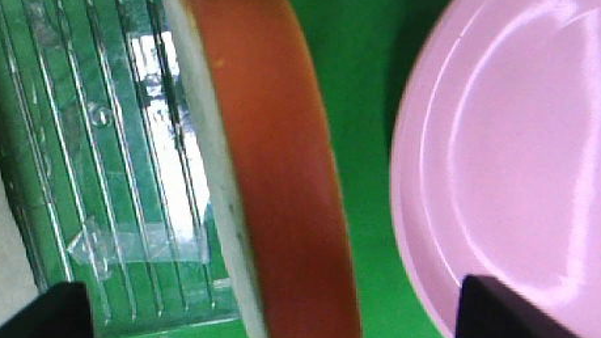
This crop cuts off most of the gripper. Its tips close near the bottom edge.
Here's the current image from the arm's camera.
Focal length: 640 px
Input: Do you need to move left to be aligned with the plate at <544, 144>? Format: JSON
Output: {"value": false}
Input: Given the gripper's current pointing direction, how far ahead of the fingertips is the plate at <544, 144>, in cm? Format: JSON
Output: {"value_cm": 12.8}
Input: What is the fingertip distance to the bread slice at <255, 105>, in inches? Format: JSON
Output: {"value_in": 1.6}
